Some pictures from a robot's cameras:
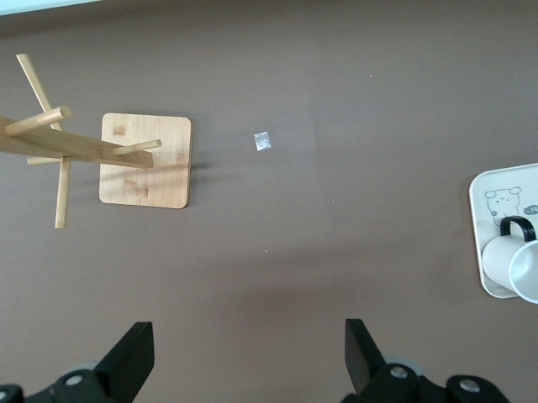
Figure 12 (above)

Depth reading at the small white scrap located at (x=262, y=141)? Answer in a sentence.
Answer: Along the camera's viewing axis, the small white scrap located at (x=262, y=141) is 57.1cm out.
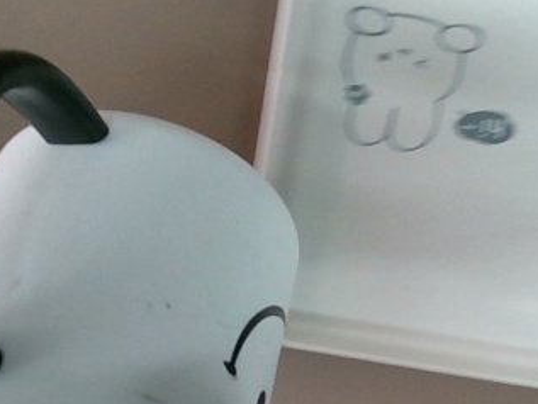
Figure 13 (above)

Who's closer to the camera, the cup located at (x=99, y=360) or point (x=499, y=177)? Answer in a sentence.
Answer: Between point (x=499, y=177) and the cup located at (x=99, y=360), the nearer to the camera turns out to be the cup located at (x=99, y=360).
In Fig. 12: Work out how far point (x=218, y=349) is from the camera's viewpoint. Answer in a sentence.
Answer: As far as I can tell, point (x=218, y=349) is 59.6cm from the camera.
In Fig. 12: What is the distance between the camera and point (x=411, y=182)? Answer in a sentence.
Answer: As far as I can tell, point (x=411, y=182) is 55.9cm from the camera.
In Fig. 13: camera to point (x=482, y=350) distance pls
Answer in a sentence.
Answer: The depth of point (x=482, y=350) is 37.0cm.
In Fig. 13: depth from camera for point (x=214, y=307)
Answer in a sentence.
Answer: Point (x=214, y=307) is at a depth of 14.2cm.
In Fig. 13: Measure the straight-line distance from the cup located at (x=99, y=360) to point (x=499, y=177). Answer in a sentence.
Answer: The distance of the cup located at (x=99, y=360) from point (x=499, y=177) is about 25.4cm.
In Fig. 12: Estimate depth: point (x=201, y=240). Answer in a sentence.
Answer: The z-distance from the camera to point (x=201, y=240) is 58.7cm.
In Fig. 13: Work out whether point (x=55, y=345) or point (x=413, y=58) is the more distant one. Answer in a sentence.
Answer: Comparing point (x=413, y=58) and point (x=55, y=345), the more distant object is point (x=413, y=58).
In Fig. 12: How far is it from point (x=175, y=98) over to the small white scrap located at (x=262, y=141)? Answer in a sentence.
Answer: Point (x=175, y=98) and the small white scrap located at (x=262, y=141) sit about 17.4cm from each other.
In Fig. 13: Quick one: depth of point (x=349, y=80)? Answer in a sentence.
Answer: The photo places point (x=349, y=80) at a depth of 31.1cm.
